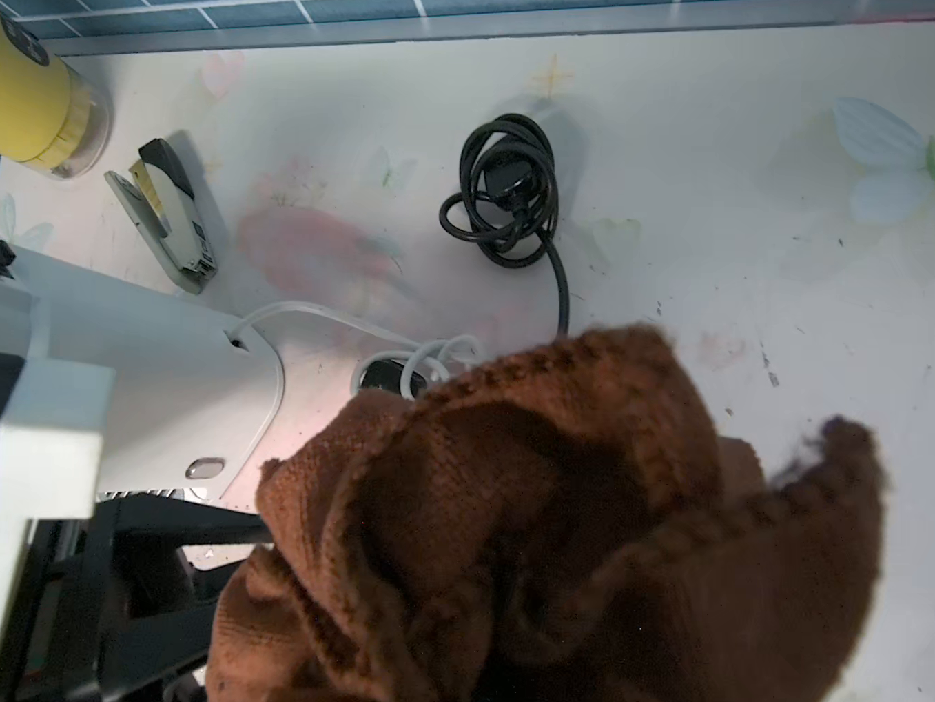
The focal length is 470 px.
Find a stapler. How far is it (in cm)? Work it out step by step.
Location: (158, 198)
Opposite edges: (136, 160), (210, 277)
Size in pixels = sqrt((210 - 136)**2 + (277 - 160)**2) = 138 px
True size ~ 14.2 cm
Distance = focal length * true size / size in pixels = 470 * 14.2 / 138 = 48.4 cm
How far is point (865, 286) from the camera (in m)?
0.298
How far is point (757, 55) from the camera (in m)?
0.335
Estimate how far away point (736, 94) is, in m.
0.336
